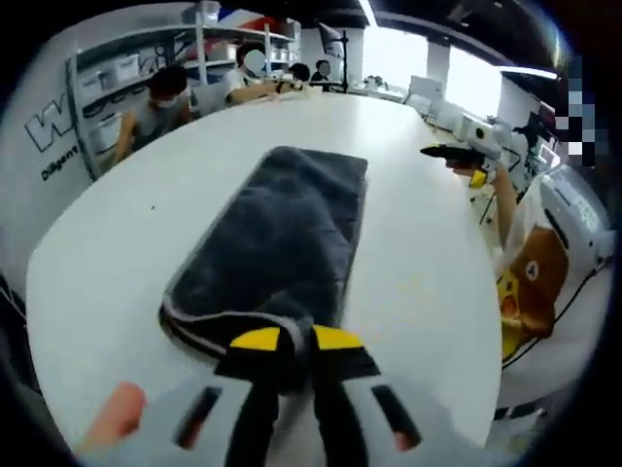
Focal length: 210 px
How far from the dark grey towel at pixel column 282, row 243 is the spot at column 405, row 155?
46.8 centimetres
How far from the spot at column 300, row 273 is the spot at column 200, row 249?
11.4 centimetres
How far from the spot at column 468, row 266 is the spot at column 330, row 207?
22.1 centimetres
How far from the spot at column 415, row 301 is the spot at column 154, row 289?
31.5 centimetres
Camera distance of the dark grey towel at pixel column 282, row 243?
21.5 centimetres
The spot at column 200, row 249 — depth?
20.5 centimetres
